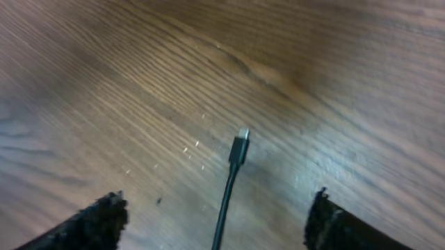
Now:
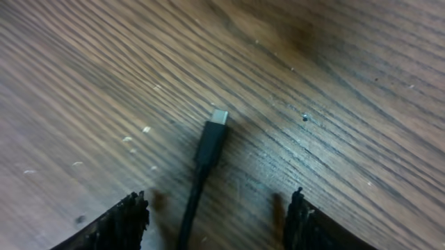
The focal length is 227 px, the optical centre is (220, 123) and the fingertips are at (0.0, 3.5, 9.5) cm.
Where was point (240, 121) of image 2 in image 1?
[258, 136]
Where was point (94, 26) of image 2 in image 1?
[162, 79]
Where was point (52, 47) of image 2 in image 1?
[138, 94]
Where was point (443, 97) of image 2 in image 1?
[403, 114]
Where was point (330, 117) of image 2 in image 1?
[320, 131]
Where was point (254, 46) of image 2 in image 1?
[265, 85]
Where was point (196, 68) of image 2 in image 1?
[227, 102]
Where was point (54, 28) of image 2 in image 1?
[138, 82]
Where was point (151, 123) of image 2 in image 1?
[200, 139]
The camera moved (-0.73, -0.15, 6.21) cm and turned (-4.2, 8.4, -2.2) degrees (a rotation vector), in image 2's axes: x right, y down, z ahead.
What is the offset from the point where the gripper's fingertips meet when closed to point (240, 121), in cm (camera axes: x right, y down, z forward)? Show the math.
In image 1: (258, 136)
Lens distortion: small
Without the rotation = (258, 136) rotated by (4.2, -8.4, 2.2) degrees = (224, 120)
Shift in x = 224 - 240 = -16 px
Pixels from centre = 224 - 220 = 4 px
Depth = (focal length * move right - pixels from centre * move ahead) / shift = (227 * (-0.73) - 4 * 6.21) / (-16) = (-165.71 - 24.84) / (-16) = -190.55 / (-16) = 11.9 cm
Right of the camera = (x - centre x) * depth / focal length = (240 - 220) * 11.9 / 227 = 1.0 cm
Down from the camera = (y - centre y) * depth / focal length = (121 - 123) * 11.9 / 227 = -0.1 cm
From the fingertips = (right, down, depth) - fingertips = (1.0, -0.1, 11.9) - (0.0, 3.5, 9.5) = (1.0, -3.6, 2.4) cm
Between the fingers? no
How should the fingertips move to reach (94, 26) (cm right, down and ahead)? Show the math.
In image 1: (162, 79)
Lens distortion: small
Without the rotation = (162, 79) rotated by (4.2, -8.4, 2.2) degrees = (126, 56)
Shift in x = 126 - 94 = 32 px
Pixels from centre = 126 - 220 = -94 px
Depth = (focal length * move right - pixels from centre * move ahead) / shift = (227 * (-0.73) - (-94) * 6.21) / 32 = (-165.71 - (-583.74)) / 32 = 418.03 / 32 = 13.1 cm
Right of the camera ~ -7.4 cm
Down from the camera ~ -5.7 cm
From the fingertips = (right, down, depth) - fingertips = (-7.4, -5.7, 13.1) - (0.0, 3.5, 9.5) = (-7.4, -9.2, 3.6) cm
Between the fingers? no
